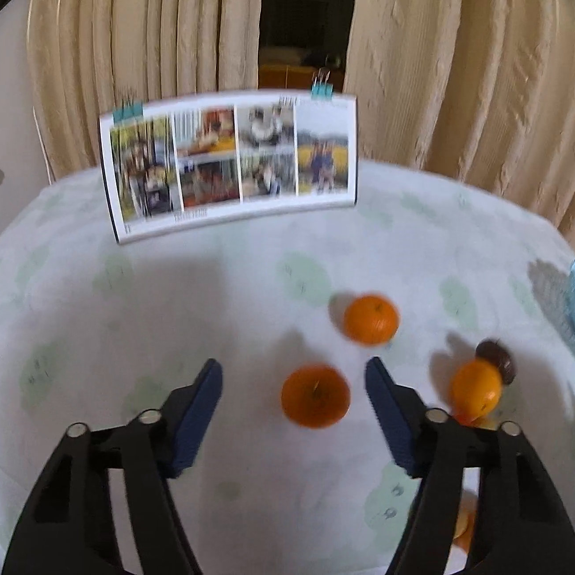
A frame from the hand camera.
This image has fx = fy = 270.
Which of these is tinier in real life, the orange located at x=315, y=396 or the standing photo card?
The orange.

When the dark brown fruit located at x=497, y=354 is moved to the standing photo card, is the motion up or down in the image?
Up.

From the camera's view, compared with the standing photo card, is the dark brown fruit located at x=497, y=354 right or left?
Right.

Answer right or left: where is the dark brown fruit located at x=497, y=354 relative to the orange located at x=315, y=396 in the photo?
Right.

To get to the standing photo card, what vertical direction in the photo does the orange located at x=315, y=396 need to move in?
Up.

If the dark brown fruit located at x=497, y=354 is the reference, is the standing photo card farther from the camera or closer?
Farther.

